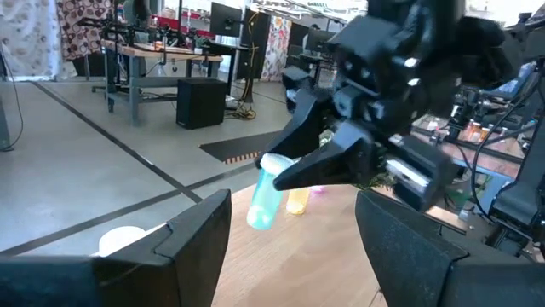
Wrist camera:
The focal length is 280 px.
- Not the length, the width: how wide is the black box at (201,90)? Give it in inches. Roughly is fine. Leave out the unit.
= 23
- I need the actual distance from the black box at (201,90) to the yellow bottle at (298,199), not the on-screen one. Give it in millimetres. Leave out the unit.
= 3151
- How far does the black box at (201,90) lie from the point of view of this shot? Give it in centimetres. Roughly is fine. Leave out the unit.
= 324
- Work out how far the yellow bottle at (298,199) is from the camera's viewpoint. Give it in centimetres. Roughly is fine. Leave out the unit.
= 33
